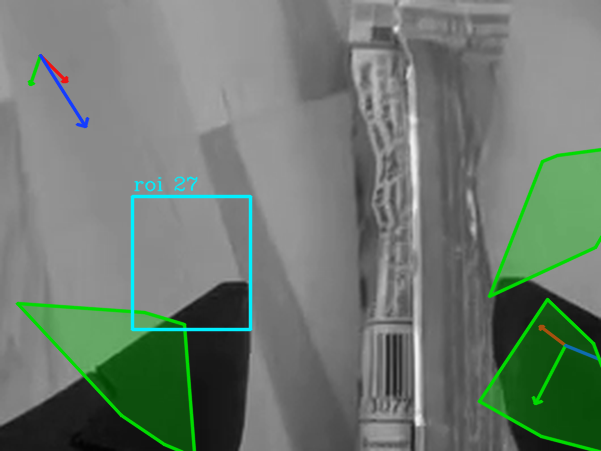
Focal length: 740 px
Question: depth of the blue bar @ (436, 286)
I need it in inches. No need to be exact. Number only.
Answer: 6

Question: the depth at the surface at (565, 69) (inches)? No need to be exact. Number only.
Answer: 7

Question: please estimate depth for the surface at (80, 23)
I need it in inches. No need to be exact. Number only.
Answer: 8

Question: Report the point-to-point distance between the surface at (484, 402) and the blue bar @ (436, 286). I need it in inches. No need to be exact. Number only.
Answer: 1

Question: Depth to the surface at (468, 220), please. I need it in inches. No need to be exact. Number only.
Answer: 6

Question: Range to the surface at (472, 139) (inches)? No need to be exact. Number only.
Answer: 7

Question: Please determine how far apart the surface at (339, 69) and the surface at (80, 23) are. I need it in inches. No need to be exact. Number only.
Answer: 3

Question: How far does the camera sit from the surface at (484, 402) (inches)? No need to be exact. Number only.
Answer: 6

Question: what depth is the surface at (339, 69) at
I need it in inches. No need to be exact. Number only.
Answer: 7

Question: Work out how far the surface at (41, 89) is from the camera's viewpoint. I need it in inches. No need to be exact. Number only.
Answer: 7

